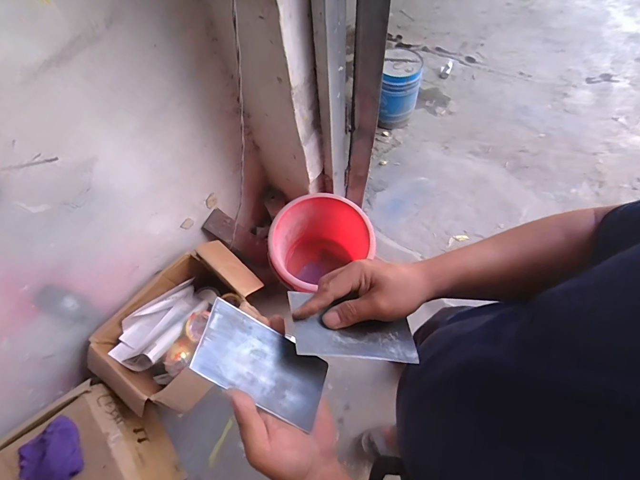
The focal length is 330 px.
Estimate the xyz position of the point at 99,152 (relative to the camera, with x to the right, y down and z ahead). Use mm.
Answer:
(-499, -197, 752)

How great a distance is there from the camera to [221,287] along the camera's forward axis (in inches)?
50.89

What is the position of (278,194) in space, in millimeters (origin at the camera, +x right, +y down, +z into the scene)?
(-172, -189, 1372)

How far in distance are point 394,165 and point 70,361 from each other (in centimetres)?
170.8

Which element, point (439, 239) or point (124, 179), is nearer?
point (124, 179)

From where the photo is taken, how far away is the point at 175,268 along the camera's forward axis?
1.134 meters

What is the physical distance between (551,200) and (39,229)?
2192 millimetres

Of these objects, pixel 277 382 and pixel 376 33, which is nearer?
pixel 277 382

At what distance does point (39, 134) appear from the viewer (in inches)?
25.47

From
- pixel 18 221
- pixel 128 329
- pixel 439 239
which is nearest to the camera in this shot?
pixel 18 221

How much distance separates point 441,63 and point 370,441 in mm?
2407

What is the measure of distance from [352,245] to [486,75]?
1.891 m

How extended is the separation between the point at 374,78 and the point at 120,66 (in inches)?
24.03

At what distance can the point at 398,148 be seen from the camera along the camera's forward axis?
1.996 metres

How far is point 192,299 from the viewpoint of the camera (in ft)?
4.132

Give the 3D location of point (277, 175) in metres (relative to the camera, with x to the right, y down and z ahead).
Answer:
(-0.165, -0.251, 1.286)

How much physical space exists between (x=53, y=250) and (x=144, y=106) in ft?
1.355

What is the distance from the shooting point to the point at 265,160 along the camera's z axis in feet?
4.092

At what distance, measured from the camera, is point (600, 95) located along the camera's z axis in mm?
2173

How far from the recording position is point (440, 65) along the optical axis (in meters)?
2.357

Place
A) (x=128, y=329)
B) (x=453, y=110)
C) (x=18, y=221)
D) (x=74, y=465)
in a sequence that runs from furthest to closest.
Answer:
(x=453, y=110), (x=128, y=329), (x=74, y=465), (x=18, y=221)

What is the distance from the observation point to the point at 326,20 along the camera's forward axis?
0.717m

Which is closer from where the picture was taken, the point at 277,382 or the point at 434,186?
the point at 277,382
